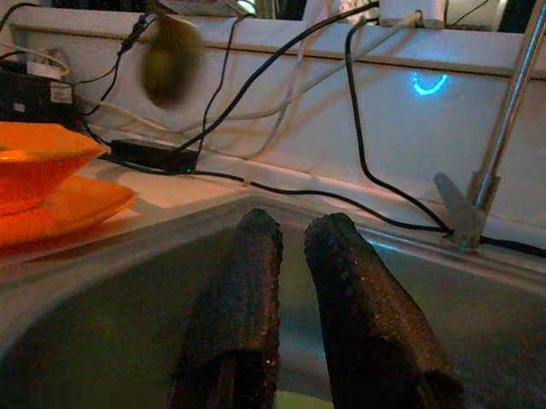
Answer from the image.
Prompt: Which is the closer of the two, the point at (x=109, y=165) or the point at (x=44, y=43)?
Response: point at (x=109, y=165)

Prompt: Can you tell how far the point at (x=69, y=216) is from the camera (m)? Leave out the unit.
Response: 0.274

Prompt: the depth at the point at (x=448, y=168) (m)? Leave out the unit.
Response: 0.425

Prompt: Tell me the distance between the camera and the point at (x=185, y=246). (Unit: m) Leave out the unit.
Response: 0.320

